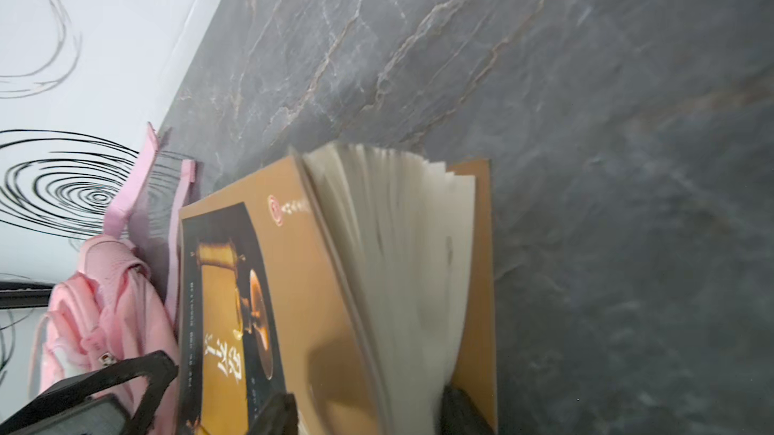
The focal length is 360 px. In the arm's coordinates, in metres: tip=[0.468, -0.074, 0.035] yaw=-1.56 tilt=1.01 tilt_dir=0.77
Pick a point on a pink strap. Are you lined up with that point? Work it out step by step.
Pink strap: pixel (189, 162)
Where the gripper would land if lowered straight down: (360, 408)
Error right in the picture ≈ -0.235 m
Error up in the picture ≈ 0.123 m
Picture right, in the arm's axes = (cos(yaw), sin(yaw)) = (cos(-1.56), sin(-1.56)) = (0.011, -1.000)
Picture up, in the arm's axes = (-sin(yaw), cos(yaw)) = (1.000, 0.011)
Move = error right · picture right + error up · picture up = -0.235 · (0.011, -1.000) + 0.123 · (1.000, 0.011) = (0.120, 0.236) m
Target = tip + move = (0.468, -0.074) + (0.120, 0.236) = (0.588, 0.162) m
Length of the move = √(0.120² + 0.236²) = 0.265 m
Lined up (within 0.02 m)? 0.265 ≥ 0.02, so no
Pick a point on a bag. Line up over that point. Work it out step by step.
Bag: pixel (106, 323)
Where the gripper would land if lowered straight down: (360, 408)
Error right in the picture ≈ -0.281 m
Error up in the picture ≈ 0.001 m
Picture right, in the arm's axes = (cos(yaw), sin(yaw)) = (cos(-1.56), sin(-1.56)) = (0.011, -1.000)
Picture up, in the arm's axes = (-sin(yaw), cos(yaw)) = (1.000, 0.011)
Move = error right · picture right + error up · picture up = -0.281 · (0.011, -1.000) + 0.001 · (1.000, 0.011) = (-0.002, 0.281) m
Target = tip + move = (0.468, -0.074) + (-0.002, 0.281) = (0.466, 0.207) m
Length of the move = √((-0.002)² + 0.281²) = 0.281 m
Lined up before moving (within 0.02 m)? 0.281 ≥ 0.02, so no
